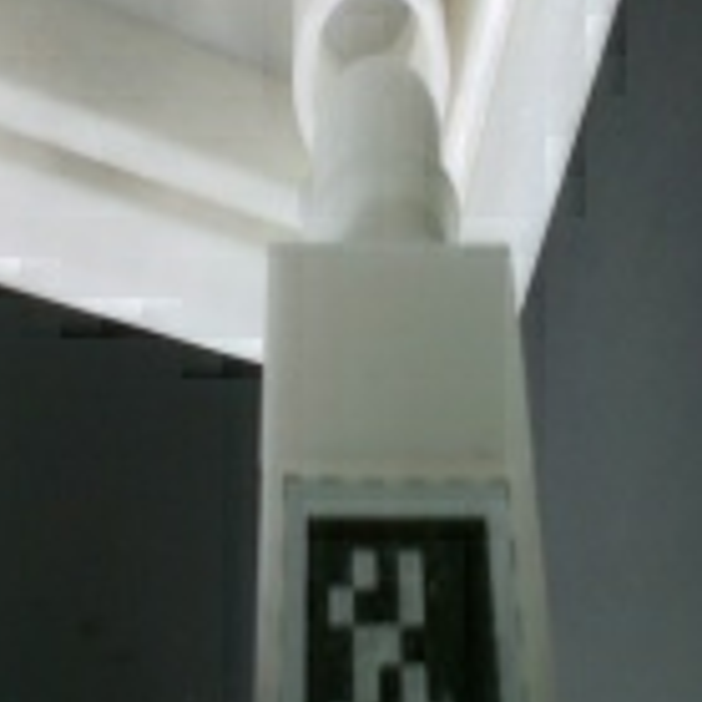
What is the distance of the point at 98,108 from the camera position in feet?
0.584

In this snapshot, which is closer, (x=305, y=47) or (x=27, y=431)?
(x=305, y=47)

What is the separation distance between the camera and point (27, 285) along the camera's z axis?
0.190 meters

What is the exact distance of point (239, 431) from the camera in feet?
0.833

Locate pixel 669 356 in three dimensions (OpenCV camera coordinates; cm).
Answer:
(9.8, 0.1, 24.7)

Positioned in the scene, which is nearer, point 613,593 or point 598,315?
point 598,315

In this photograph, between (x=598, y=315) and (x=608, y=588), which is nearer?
(x=598, y=315)

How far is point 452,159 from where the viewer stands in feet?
0.601

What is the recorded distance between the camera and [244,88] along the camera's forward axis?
196 millimetres

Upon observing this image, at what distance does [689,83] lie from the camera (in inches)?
8.30

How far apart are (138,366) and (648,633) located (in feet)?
0.641

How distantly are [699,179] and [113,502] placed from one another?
18.9cm

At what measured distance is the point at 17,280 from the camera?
190mm

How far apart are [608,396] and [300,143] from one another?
0.385 ft

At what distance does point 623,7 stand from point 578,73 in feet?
0.120

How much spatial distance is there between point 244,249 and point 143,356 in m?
0.065

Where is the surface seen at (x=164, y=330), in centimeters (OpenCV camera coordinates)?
(-4.6, -0.3, 19.8)

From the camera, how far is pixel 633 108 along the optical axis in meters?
0.213

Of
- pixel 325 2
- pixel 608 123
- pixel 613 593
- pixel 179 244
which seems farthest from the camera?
pixel 613 593

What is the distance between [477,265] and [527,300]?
0.151 meters

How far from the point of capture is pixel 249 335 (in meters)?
0.199

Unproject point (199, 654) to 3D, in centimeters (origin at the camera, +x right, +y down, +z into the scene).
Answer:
(-5.7, 6.4, 29.7)

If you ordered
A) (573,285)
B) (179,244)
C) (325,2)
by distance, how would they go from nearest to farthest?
(325,2) < (179,244) < (573,285)
